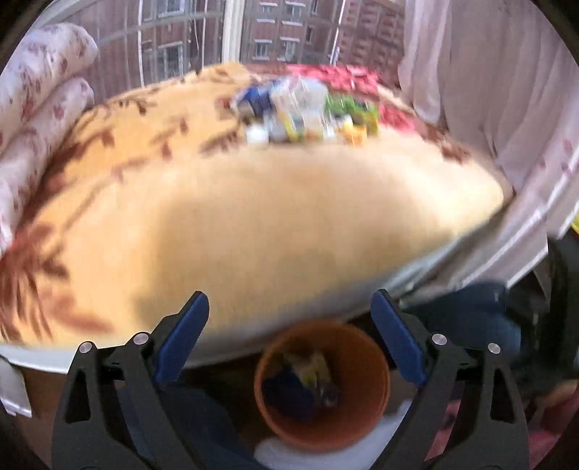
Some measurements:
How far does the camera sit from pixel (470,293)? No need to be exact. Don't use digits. Three hundred thirty-five millimetres.
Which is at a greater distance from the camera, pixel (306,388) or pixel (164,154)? Pixel (306,388).
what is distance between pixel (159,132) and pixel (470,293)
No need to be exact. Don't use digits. Six hundred thirty-six millimetres.
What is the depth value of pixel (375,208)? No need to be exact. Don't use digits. Two hundred one millimetres.
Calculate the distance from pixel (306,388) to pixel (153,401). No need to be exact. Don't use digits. Four hundred eighty millimetres.
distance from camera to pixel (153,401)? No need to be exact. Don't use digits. Forty millimetres.
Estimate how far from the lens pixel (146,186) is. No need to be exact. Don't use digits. One hundred eighty-five millimetres.
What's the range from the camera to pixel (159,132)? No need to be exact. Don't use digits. Two hundred seventy-three millimetres.
